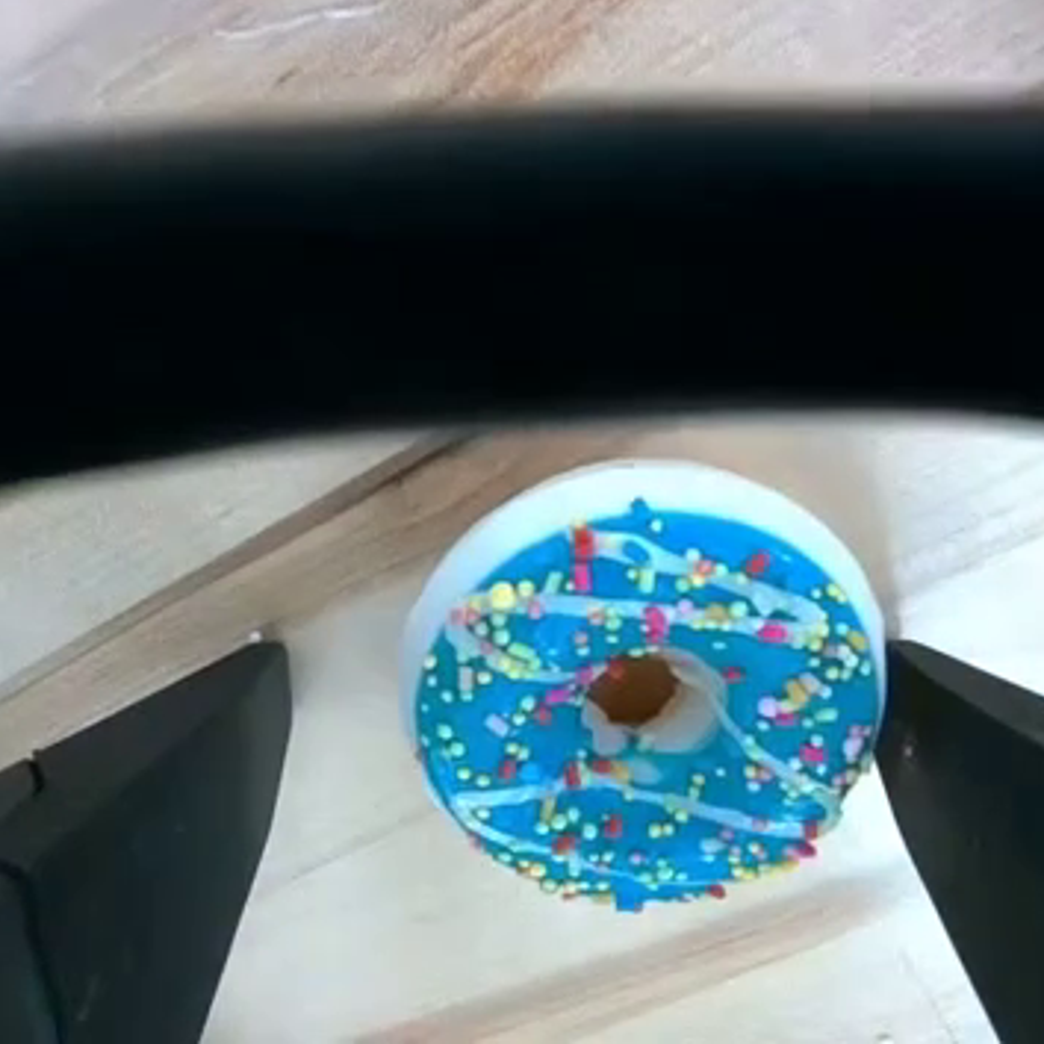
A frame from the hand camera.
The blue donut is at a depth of 4.1in.
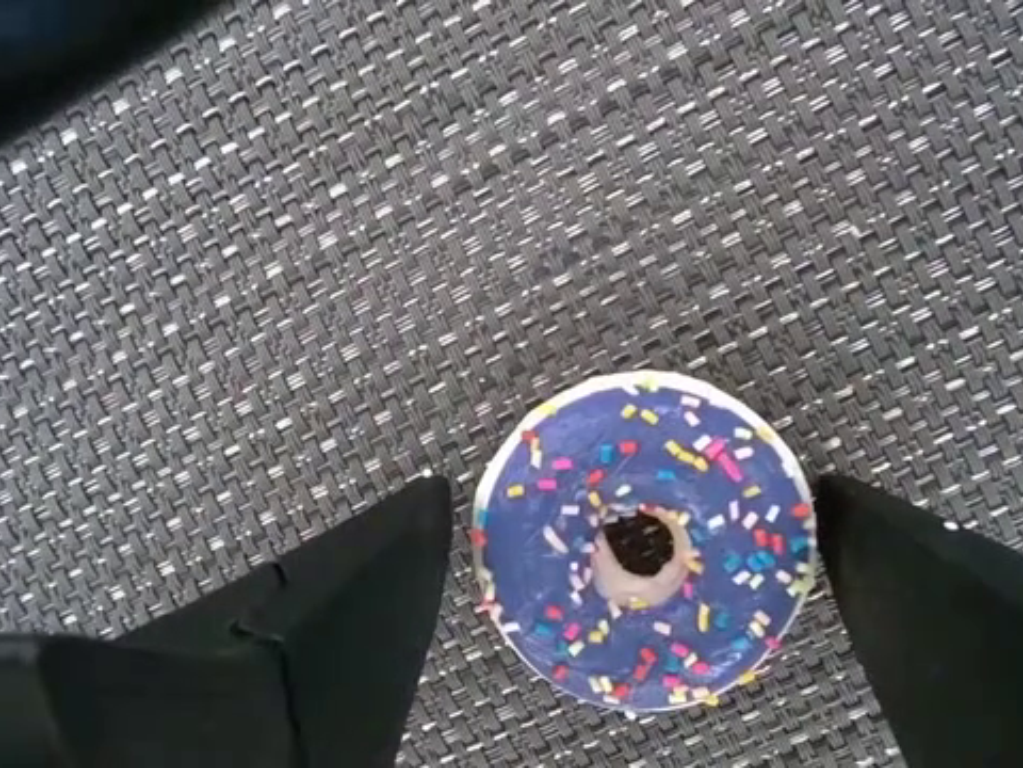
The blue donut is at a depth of 3.8in.
